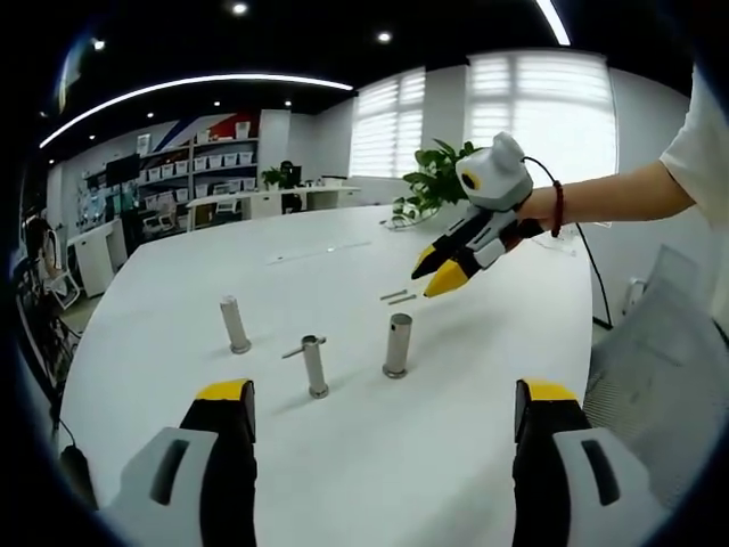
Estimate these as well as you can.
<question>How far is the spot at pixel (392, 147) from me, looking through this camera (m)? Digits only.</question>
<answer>3.319</answer>
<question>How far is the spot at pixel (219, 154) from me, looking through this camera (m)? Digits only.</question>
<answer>3.707</answer>
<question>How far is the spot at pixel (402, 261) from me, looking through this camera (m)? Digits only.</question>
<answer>0.537</answer>
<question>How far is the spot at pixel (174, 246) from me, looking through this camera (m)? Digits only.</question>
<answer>0.593</answer>
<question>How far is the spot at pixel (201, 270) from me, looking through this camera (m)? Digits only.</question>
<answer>0.431</answer>
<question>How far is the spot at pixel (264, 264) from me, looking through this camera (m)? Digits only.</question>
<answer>0.479</answer>
